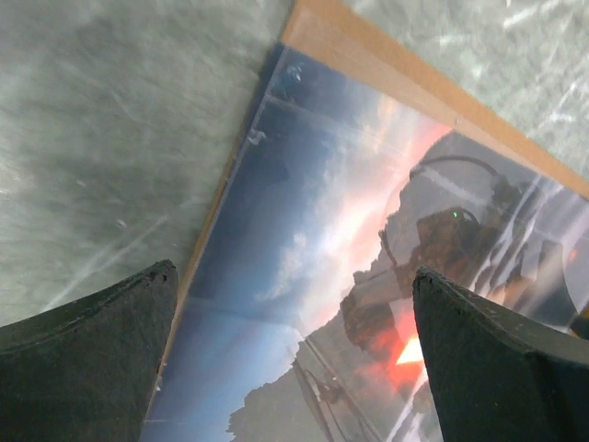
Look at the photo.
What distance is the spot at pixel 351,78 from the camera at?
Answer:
Around 0.177 m.
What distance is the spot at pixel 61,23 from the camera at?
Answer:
Around 0.127 m.
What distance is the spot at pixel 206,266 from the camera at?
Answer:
Around 0.185 m.
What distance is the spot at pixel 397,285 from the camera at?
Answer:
Around 0.248 m.
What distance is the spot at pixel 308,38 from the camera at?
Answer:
Around 0.162 m.
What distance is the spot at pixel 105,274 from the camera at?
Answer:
Around 0.167 m.
